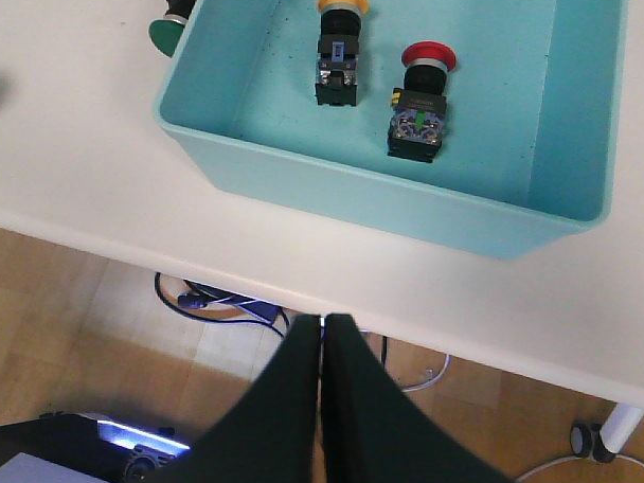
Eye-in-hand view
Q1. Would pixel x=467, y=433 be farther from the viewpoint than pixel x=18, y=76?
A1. Yes

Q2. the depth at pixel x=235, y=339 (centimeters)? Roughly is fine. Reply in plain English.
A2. Its depth is about 109 cm.

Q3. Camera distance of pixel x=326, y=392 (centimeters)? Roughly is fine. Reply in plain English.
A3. Around 10 cm.

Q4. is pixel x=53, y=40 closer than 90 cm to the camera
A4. Yes

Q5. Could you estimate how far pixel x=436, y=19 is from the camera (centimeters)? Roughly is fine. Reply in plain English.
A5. Estimated at 41 cm.

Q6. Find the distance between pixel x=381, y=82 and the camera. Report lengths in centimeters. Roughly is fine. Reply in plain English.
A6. It's about 39 cm away.

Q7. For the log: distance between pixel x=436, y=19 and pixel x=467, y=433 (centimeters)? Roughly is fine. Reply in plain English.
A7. The distance is about 84 cm.

